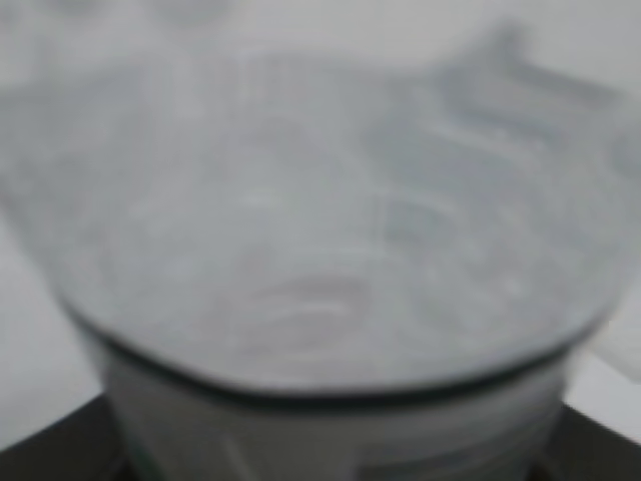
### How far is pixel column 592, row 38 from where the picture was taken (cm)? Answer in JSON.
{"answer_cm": 35.4}

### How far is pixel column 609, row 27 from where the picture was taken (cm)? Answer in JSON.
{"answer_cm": 35.0}

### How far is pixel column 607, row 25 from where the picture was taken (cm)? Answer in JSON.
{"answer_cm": 35.0}

